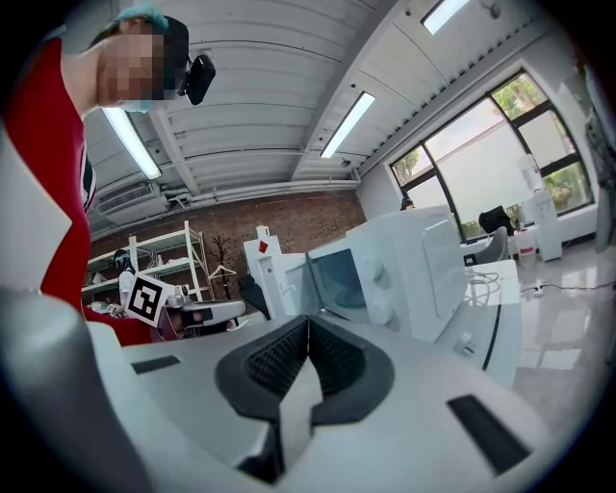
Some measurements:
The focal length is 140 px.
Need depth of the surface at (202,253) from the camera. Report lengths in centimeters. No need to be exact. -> It's about 221 centimeters away.
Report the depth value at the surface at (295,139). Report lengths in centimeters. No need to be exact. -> Roughly 203 centimeters from the viewpoint.
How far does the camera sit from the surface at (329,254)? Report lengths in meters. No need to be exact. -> The camera is 0.44 meters from the surface at (329,254).
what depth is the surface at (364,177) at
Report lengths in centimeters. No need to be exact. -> Around 342 centimeters.
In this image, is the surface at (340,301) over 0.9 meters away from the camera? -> no
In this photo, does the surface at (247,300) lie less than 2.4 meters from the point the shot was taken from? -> yes
